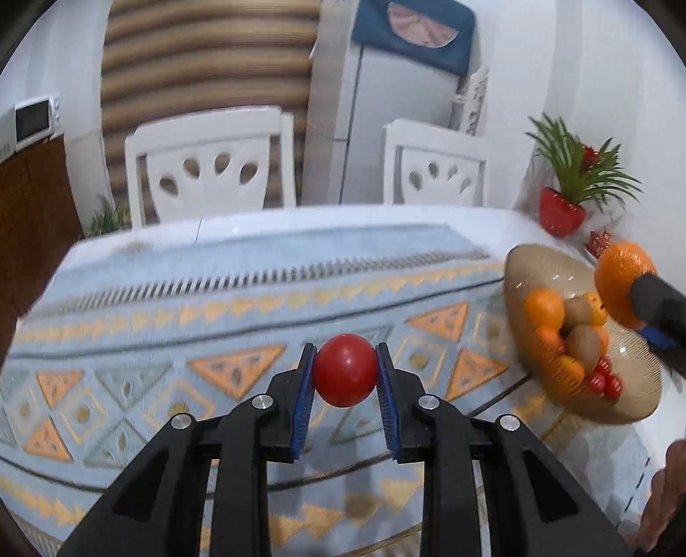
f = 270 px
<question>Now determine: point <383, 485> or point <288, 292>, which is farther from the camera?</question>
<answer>point <288, 292></answer>
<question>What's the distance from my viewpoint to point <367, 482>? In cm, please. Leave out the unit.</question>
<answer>14.0</answer>
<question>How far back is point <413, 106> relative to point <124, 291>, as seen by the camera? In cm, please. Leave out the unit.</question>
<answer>69.5</answer>
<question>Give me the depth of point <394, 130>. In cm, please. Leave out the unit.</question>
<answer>53.0</answer>
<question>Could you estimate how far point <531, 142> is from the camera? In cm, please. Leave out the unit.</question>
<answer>55.9</answer>
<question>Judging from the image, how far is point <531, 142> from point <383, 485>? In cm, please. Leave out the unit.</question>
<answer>84.2</answer>
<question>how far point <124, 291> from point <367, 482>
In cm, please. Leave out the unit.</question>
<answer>29.9</answer>
